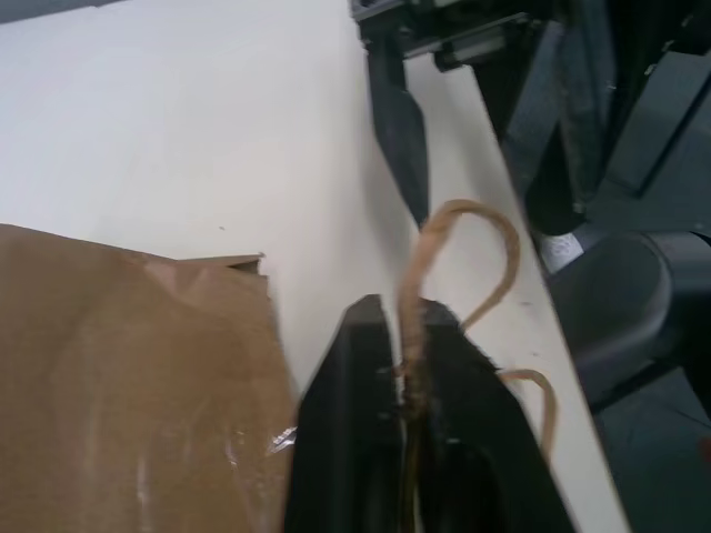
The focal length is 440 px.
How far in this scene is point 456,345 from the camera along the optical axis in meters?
0.074

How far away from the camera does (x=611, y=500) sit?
0.491ft

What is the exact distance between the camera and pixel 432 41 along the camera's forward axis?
0.556 feet

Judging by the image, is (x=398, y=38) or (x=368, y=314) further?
(x=398, y=38)

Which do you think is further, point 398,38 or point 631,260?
point 631,260

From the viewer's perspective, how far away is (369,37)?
6.72 inches

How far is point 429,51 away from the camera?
17.3 cm

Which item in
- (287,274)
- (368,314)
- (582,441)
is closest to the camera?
(368,314)

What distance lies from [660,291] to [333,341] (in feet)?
0.965

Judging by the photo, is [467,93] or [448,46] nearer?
[448,46]

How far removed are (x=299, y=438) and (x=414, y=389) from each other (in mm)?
19

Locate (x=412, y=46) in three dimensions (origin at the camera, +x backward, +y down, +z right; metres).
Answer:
(-0.171, -0.086, 0.021)

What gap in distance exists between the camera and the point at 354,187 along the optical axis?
0.258m

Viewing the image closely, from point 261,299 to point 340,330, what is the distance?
13.5 centimetres

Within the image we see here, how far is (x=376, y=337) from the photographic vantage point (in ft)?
0.253

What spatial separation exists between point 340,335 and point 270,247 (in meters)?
0.171

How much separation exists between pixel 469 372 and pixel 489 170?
0.200m

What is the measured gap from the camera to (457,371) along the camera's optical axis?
68 millimetres

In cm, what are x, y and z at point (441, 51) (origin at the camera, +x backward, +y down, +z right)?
(-17.1, -8.4, 3.2)

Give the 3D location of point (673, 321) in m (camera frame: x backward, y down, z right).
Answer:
(-0.290, 0.036, 0.208)

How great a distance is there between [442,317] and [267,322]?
13.3 centimetres

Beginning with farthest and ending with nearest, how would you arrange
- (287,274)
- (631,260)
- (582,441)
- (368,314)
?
(631,260) → (287,274) → (582,441) → (368,314)

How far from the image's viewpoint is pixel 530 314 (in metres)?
0.190
